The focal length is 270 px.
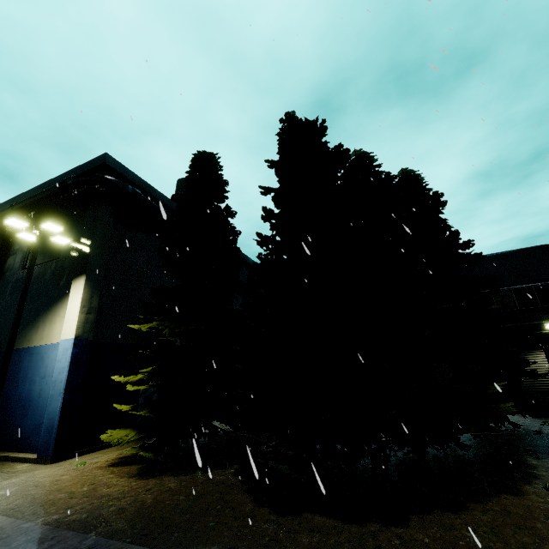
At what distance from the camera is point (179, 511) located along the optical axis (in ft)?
21.9

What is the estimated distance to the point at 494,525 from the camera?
17.5 feet

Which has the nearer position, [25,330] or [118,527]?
[118,527]

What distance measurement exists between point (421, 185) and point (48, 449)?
22.1 meters

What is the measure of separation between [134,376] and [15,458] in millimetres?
6775

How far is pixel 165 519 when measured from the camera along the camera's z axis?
634cm

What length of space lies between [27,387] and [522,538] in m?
19.7

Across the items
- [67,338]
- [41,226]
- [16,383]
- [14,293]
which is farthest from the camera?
[14,293]

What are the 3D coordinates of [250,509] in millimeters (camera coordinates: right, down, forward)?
(-587, 5632, 6590)

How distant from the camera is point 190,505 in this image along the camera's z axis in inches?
274

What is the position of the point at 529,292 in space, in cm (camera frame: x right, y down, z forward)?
(1702, 117, 1831)

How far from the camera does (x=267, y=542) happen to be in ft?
17.2

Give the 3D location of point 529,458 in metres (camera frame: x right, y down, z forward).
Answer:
(8.18, 5.90, 8.80)

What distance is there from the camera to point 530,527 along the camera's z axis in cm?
519

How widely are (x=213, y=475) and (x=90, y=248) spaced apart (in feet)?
42.0

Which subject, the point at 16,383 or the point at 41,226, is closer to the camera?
the point at 41,226

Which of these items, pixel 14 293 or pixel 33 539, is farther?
pixel 14 293

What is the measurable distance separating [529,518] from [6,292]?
26235 mm

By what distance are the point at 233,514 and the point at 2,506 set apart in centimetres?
676

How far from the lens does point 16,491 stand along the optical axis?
8.72 metres

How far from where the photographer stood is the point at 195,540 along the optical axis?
5.43m

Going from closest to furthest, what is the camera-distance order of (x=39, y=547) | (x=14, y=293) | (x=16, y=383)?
(x=39, y=547), (x=16, y=383), (x=14, y=293)

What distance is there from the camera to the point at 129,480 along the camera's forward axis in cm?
900
